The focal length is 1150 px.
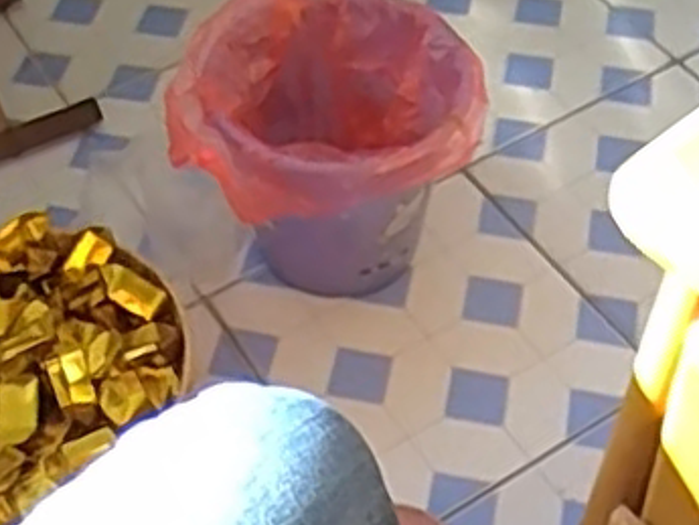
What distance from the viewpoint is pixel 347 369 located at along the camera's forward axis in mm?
1044

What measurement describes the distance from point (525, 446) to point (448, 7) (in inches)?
23.92

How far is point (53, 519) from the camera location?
0.452m

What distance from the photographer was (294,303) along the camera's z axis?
1087mm

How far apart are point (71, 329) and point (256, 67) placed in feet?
0.926

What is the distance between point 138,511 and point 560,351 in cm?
66.8

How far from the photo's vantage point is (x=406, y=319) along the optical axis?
1085mm

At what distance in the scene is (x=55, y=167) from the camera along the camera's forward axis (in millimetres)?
1194

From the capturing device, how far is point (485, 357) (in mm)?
1062

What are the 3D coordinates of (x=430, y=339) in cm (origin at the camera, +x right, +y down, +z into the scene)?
(7.5, 7.1, 107.0)

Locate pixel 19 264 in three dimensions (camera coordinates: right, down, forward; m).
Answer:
(-0.290, 0.002, 1.003)

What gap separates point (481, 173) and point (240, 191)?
0.370 m

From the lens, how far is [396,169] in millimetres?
913

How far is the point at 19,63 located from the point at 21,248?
37.4cm

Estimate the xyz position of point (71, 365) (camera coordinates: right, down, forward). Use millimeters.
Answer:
(-219, 81, 904)

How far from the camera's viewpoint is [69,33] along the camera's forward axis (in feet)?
4.402

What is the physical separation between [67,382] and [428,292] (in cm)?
36.4

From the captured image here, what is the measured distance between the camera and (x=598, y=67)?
1319 millimetres
